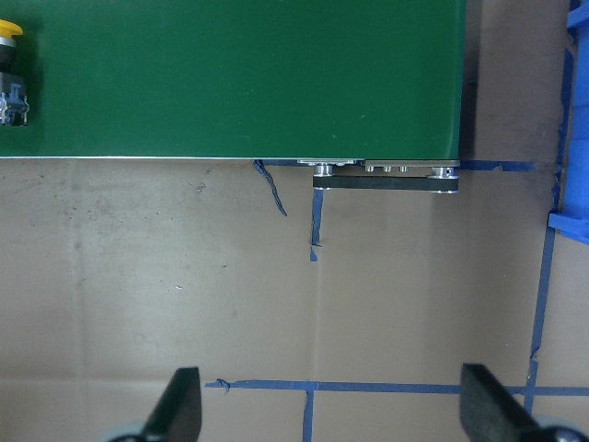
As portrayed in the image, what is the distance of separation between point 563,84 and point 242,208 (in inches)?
13.27

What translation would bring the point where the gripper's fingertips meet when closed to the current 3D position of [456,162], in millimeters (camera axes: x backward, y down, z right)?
(-194, -106, 121)

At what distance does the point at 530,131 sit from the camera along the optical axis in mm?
421

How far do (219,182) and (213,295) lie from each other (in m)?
0.118

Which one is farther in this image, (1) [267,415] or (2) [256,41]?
(1) [267,415]

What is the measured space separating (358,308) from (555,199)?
0.747ft

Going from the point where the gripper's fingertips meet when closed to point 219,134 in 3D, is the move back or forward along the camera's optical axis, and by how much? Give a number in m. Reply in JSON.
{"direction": "forward", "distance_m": 0.194}

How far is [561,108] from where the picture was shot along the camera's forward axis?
41.7 centimetres

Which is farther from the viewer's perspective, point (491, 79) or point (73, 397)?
point (73, 397)

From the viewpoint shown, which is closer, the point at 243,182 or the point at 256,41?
the point at 256,41

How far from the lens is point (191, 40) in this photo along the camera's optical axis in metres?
0.345

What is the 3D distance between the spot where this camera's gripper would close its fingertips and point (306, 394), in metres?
0.331

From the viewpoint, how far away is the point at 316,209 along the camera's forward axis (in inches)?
17.09

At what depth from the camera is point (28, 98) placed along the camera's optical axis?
1.157 feet

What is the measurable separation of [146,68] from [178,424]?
30.5 cm

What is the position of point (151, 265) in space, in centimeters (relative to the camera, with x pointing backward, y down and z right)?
(-44.4, 4.6, -15.0)

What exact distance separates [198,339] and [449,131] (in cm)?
32.2

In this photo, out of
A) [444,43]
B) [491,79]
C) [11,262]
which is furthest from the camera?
[11,262]

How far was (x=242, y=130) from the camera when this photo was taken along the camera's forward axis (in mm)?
354

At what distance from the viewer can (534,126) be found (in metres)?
0.420

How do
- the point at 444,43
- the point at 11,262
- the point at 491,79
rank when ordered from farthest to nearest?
the point at 11,262, the point at 491,79, the point at 444,43

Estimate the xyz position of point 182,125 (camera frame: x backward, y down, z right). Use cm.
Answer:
(-35.3, -7.9, -9.4)

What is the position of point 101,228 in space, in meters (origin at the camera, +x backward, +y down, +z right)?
(-0.438, 0.008, -0.199)

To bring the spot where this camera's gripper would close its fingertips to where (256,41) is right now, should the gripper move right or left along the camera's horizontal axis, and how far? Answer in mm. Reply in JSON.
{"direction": "left", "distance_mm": 44}

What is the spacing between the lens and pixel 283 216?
0.435 metres

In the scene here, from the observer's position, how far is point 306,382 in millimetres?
462

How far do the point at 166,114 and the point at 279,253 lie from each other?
0.175 metres
